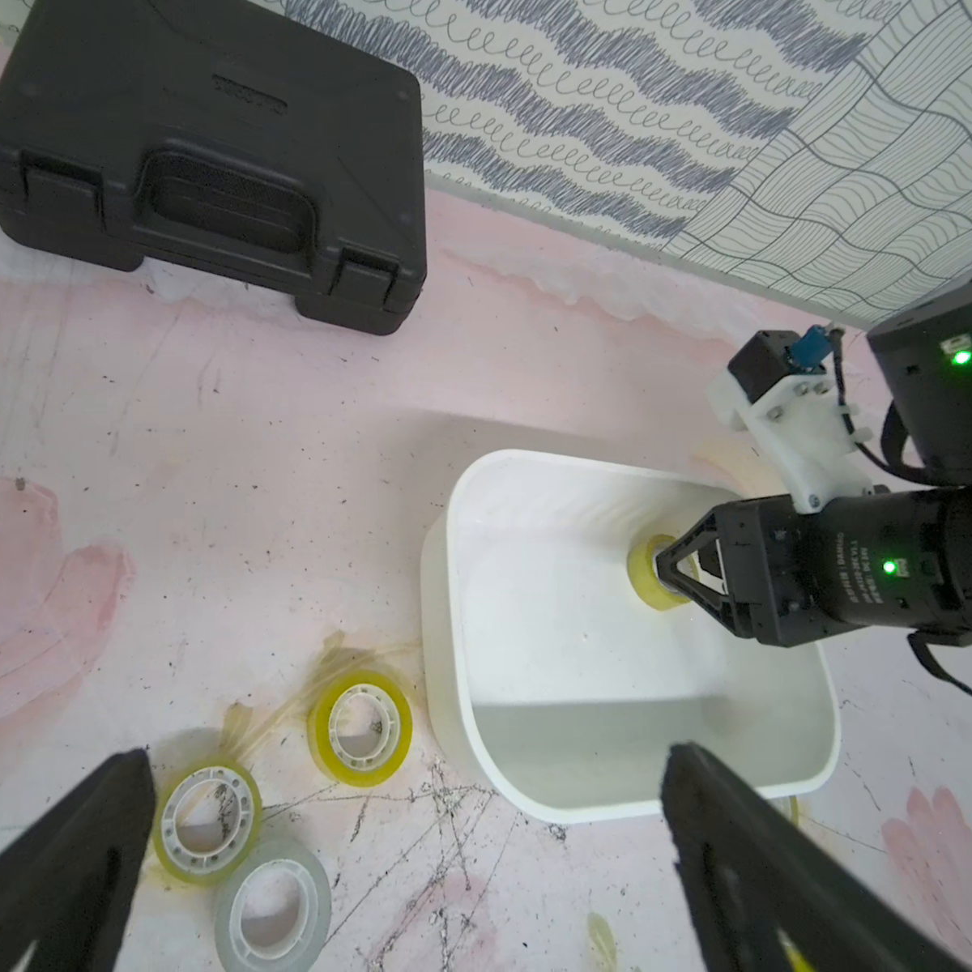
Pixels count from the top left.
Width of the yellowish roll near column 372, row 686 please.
50mm

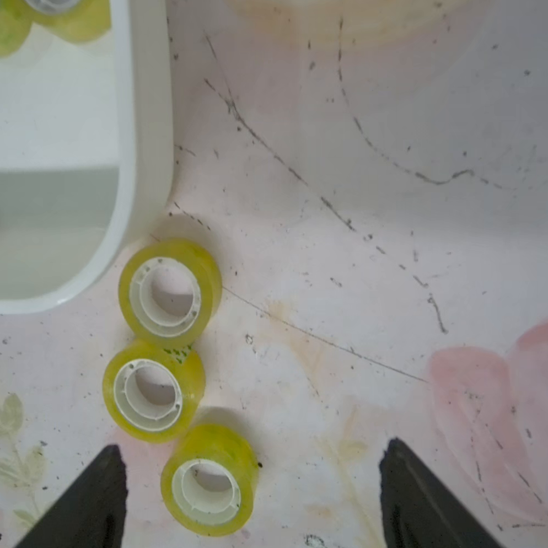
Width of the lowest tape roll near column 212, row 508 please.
47mm

